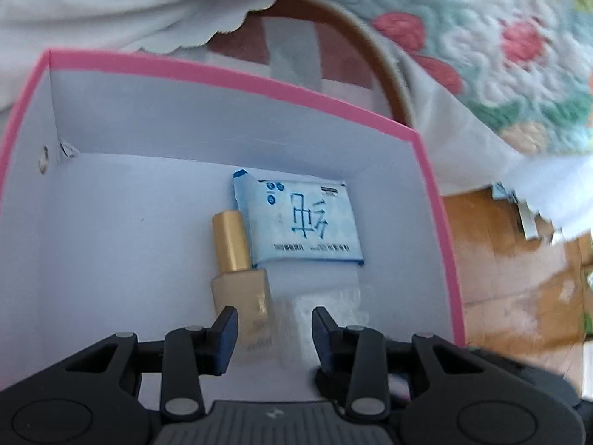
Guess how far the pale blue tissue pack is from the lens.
26.8 cm

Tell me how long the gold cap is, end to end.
4.6 cm

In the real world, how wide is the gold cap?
2.4 cm

